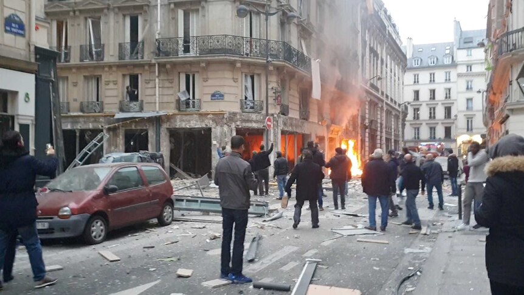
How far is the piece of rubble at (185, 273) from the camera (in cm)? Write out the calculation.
Edges: (176, 272), (192, 273)
Real size ≈ 22.6 cm
Size in the image = √((192 − 176)² + (273 − 272)²) = 16 px
Focal length ≈ 470 px
Distance from the camera = focal length × real size / size in the image = 470 × 22.6 / 16 = 663.9 cm
